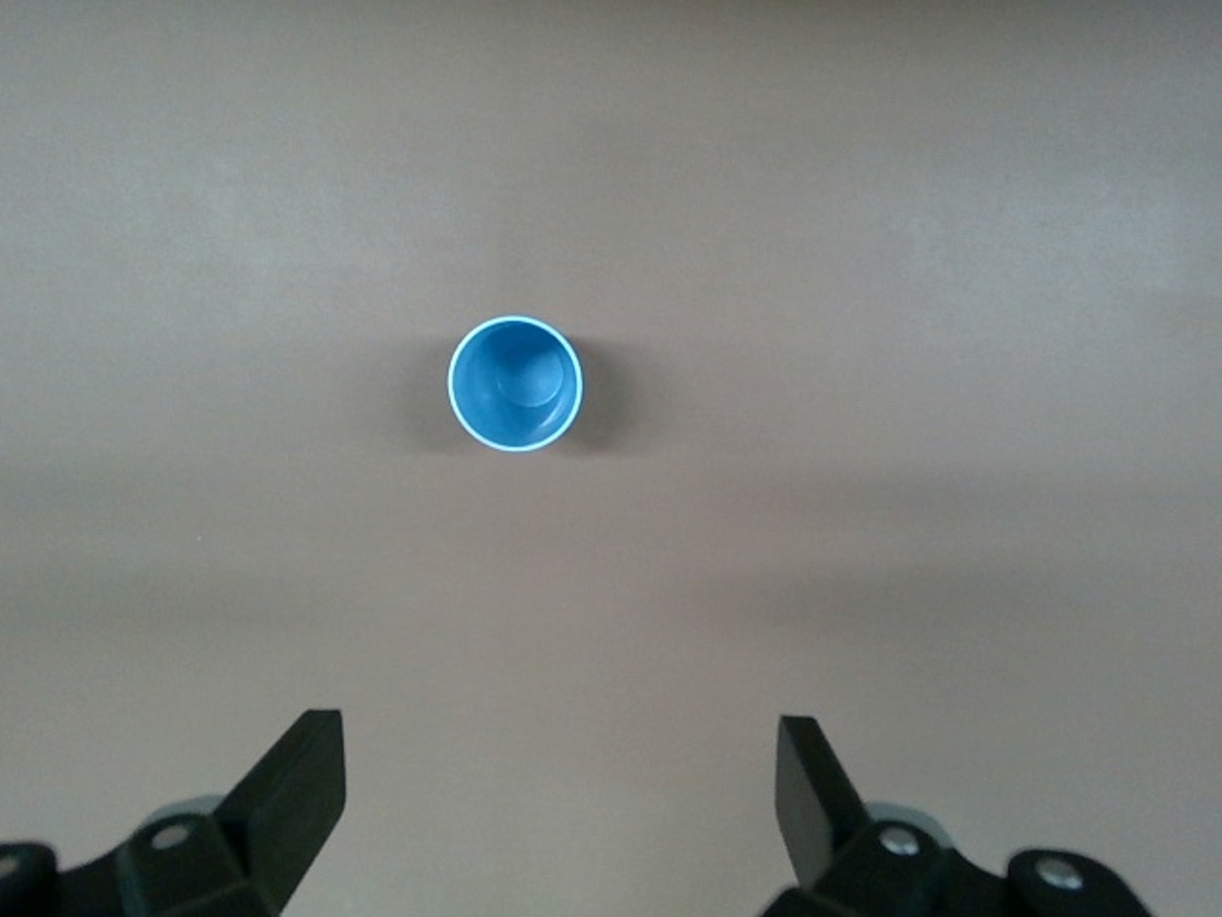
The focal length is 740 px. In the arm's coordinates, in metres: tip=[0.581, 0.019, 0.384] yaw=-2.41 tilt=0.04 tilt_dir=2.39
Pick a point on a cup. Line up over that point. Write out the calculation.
Cup: pixel (516, 371)
Spot straight below the gripper: (594, 463)
Error right in the image ≈ -0.055 m
Error up in the image ≈ 0.068 m
Image right, in the arm's axes = (cos(yaw), sin(yaw)) = (cos(-2.41), sin(-2.41)) = (-0.744, -0.668)
Image up, in the arm's axes = (-sin(yaw), cos(yaw)) = (0.668, -0.744)
Move = error right * image right + error up * image up = -0.055 * (-0.744, -0.668) + 0.068 * (0.668, -0.744) = (0.086, -0.014) m
Target = tip + move = (0.581, 0.019) + (0.086, -0.014) = (0.667, 0.005) m
Distance to move = sqrt(0.086^2 + (-0.014)^2) = 0.087 m
Already lined up (within 0.02 m)? 0.087 >= 0.02, so no
